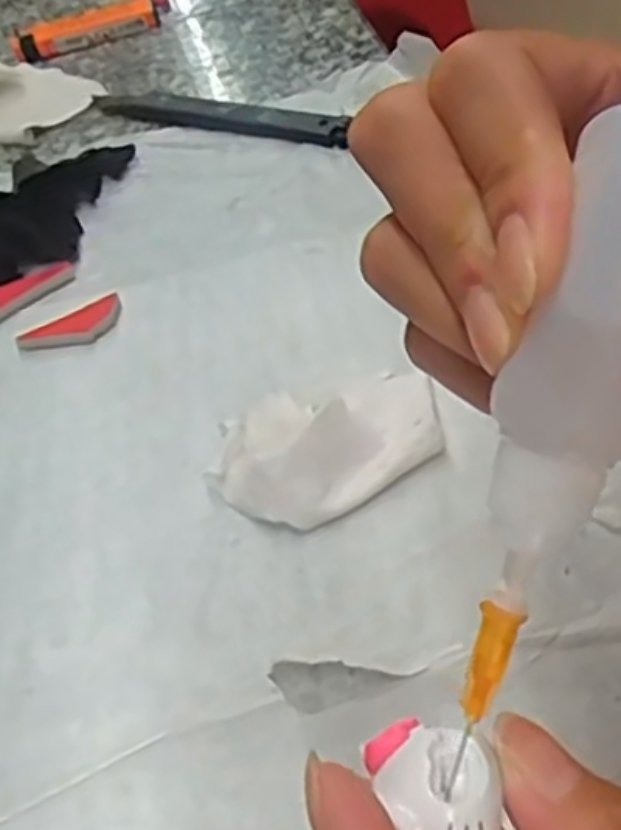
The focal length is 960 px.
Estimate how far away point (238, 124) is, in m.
0.437
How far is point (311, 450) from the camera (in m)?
0.283
